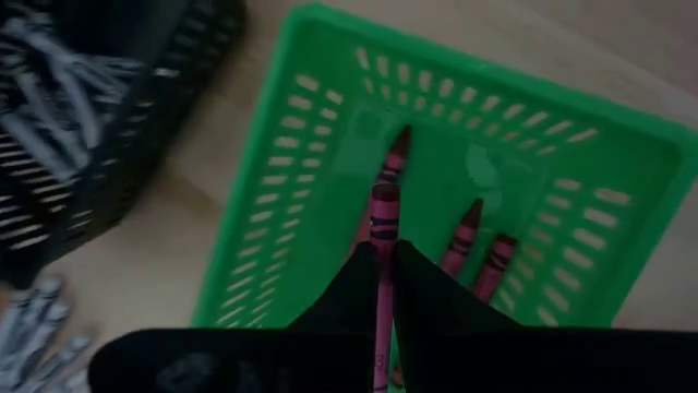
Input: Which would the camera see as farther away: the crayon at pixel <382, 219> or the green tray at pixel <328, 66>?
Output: the green tray
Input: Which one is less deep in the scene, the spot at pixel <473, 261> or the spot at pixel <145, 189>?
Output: the spot at pixel <473, 261>
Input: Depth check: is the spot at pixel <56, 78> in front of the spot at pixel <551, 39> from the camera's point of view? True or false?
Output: false
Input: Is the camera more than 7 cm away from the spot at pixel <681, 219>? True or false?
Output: true
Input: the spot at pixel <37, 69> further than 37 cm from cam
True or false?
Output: false
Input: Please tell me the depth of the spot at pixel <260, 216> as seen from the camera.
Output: about 13.0 cm
